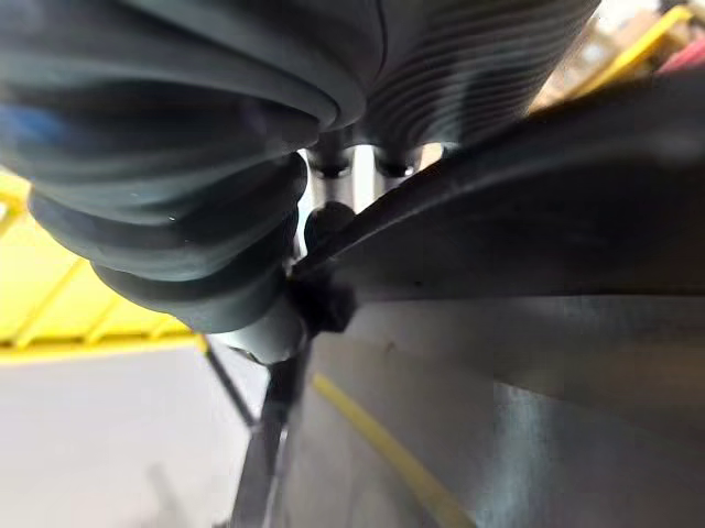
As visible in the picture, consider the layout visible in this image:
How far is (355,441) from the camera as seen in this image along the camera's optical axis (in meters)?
0.085

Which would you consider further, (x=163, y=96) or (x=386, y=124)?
(x=386, y=124)

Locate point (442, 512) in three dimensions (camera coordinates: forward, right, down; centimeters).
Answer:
(6.7, 2.0, 4.8)

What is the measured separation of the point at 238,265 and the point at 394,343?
1.56 inches

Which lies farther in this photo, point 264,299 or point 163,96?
point 264,299

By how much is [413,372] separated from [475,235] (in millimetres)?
34

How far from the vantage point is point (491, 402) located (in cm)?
6.1

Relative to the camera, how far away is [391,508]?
0.076 meters

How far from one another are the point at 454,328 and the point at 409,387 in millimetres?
18

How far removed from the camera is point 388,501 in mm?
77

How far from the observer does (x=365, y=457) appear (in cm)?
8.2

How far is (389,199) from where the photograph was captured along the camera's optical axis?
2.47 inches

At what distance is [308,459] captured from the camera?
99mm

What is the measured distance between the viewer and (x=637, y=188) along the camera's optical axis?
0.041 m

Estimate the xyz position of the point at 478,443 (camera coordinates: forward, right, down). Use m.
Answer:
(0.062, 0.025, 0.031)

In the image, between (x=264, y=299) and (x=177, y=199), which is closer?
(x=177, y=199)

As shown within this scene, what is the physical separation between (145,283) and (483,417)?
0.070 meters

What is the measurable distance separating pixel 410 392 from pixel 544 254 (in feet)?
0.132

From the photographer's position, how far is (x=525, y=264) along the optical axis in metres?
0.055

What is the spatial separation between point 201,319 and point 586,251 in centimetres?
7.1

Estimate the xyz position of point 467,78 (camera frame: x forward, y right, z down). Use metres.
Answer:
(0.064, 0.024, -0.039)
